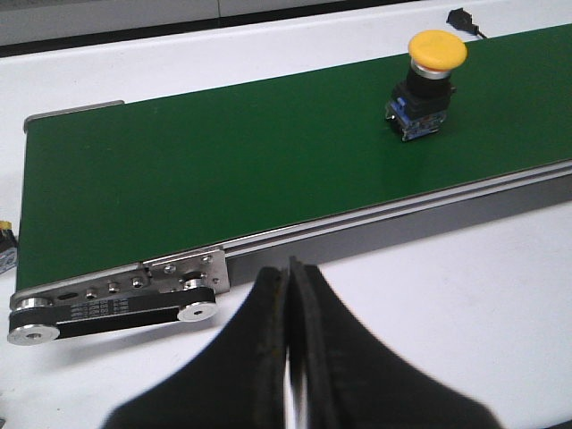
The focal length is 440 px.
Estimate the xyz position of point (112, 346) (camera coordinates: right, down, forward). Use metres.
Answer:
(-0.127, 0.110, 0.321)

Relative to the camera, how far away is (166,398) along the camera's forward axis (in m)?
0.06

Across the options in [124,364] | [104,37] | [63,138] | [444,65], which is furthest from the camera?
[104,37]

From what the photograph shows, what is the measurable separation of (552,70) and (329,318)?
0.41 m

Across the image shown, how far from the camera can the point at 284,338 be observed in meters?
0.09

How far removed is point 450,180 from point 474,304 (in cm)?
10.2

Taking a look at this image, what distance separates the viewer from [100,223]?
30.1 cm

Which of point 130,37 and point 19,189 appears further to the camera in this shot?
point 130,37

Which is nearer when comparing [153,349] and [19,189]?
[153,349]

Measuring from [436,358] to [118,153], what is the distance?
11.12 inches

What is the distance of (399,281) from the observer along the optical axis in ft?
1.17

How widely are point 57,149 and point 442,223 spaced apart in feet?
1.06

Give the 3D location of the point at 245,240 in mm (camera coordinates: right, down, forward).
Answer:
(-28, 32, 299)

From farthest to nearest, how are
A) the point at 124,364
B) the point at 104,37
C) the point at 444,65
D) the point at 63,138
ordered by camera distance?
1. the point at 104,37
2. the point at 63,138
3. the point at 124,364
4. the point at 444,65

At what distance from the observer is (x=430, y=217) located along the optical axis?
0.39 meters

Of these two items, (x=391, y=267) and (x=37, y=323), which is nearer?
(x=37, y=323)

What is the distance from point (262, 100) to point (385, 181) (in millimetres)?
127

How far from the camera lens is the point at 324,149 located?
0.34 meters

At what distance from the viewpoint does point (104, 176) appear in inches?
12.76

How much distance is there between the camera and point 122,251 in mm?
289

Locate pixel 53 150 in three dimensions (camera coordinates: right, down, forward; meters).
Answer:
(-0.179, -0.034, 0.338)

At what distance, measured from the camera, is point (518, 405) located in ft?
0.99

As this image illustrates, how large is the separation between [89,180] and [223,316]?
5.57 inches
